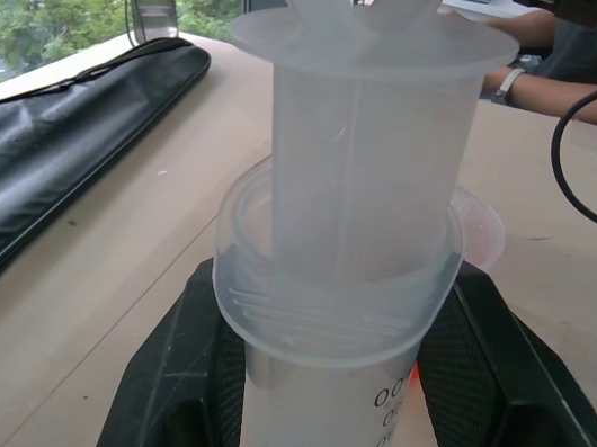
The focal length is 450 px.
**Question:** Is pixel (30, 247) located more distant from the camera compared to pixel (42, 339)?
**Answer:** Yes.

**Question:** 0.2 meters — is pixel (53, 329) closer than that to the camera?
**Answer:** No.

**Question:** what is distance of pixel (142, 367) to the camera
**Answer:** About 0.062 meters from the camera.

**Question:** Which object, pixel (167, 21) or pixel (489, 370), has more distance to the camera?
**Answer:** I'd go with pixel (167, 21).

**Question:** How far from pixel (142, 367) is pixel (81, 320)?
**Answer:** Estimated: 0.256 meters.

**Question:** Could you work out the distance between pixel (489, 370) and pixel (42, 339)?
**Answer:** Estimated: 0.284 meters.

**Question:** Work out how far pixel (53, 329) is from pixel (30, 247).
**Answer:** My estimate is 0.082 meters.

